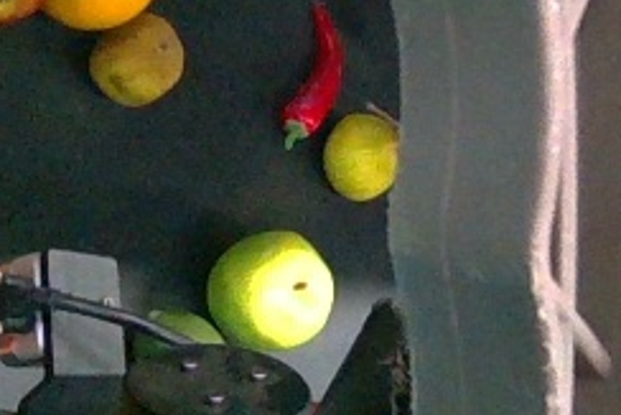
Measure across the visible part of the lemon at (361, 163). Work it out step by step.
True size ≈ 6.9 cm
Edges: (361, 113), (361, 199)
Size in the image = 199 − 113 = 86 px
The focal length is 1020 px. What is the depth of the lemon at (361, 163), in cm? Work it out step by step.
Depth = focal length × true size ÷ size in the image = 1020 × 6.9 ÷ 86 = 81.8 cm
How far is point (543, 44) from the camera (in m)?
0.061
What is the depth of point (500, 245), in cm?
6.2
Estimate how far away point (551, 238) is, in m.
0.064
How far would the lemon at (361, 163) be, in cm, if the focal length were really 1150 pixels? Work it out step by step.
Depth = focal length × true size ÷ size in the image = 1150 × 6.9 ÷ 86 = 92.3 cm
